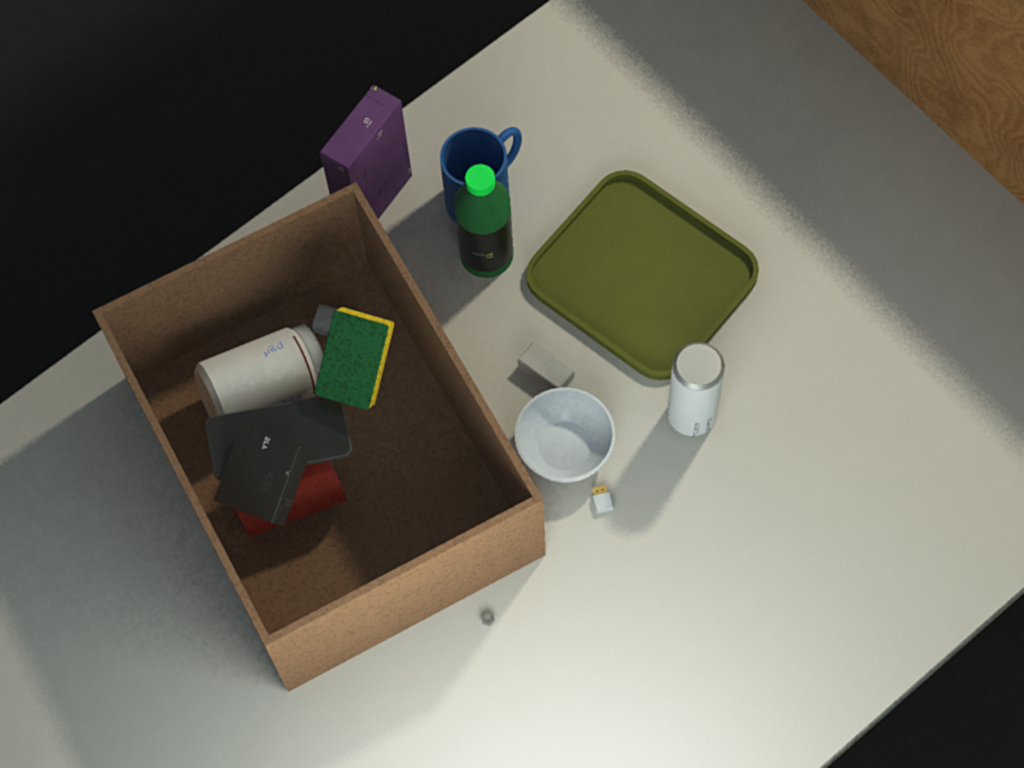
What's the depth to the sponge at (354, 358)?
2.08 metres.
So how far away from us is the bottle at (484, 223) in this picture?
2.16 metres.
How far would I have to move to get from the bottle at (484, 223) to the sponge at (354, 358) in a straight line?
0.21 metres.
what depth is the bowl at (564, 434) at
2.19 metres.
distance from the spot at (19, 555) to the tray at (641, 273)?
0.73 metres.
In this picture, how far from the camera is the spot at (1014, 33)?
2.08 metres.
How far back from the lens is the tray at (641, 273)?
2.27 metres.
